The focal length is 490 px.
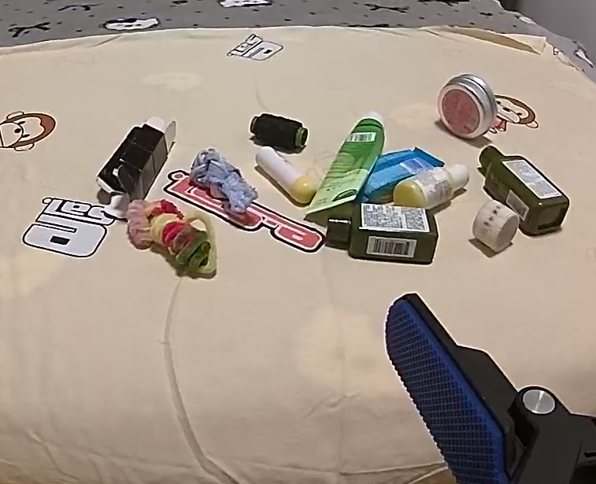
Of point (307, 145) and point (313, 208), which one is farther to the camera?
point (307, 145)

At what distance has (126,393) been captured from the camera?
263 mm

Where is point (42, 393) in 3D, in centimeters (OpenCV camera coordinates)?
(-14.7, 9.7, 25.3)

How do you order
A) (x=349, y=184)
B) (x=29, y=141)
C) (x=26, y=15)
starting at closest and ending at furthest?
(x=349, y=184)
(x=29, y=141)
(x=26, y=15)

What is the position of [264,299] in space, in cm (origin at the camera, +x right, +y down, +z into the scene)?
(-2.1, 3.8, 32.0)

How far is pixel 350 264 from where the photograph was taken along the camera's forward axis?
1.159ft

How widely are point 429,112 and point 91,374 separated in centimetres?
46.1

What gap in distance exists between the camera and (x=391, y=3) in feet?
2.95

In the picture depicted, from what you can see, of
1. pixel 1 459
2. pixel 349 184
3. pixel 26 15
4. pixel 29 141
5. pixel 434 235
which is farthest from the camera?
pixel 26 15

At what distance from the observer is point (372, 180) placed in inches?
16.10

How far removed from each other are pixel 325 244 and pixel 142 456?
0.655 ft

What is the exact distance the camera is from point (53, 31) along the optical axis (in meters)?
0.68

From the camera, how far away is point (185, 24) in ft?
2.38

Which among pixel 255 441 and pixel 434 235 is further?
pixel 434 235

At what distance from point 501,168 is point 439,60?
0.34m

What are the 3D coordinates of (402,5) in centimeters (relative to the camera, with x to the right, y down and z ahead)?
(23.5, -47.0, 90.0)

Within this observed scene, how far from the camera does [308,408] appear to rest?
0.28 meters

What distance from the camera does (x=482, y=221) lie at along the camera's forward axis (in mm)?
370

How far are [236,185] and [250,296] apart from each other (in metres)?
0.10

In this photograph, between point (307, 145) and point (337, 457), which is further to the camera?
point (307, 145)

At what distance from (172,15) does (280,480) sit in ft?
2.50

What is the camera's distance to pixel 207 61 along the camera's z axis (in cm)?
61.1

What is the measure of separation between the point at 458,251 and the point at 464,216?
47mm
